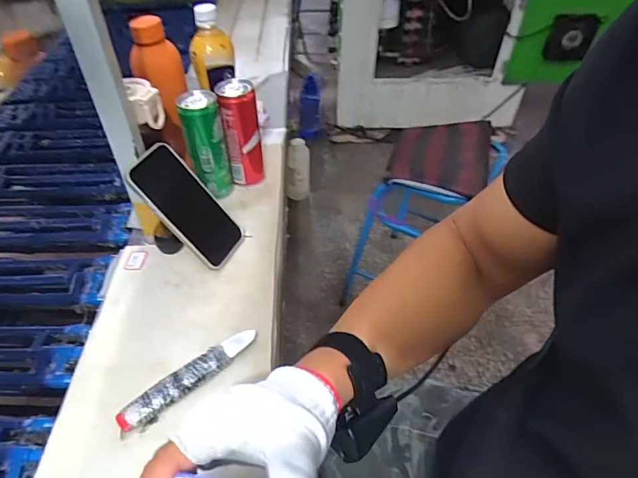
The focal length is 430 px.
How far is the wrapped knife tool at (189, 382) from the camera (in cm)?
46.0
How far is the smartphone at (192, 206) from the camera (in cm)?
55.7
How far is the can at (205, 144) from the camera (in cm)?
62.3
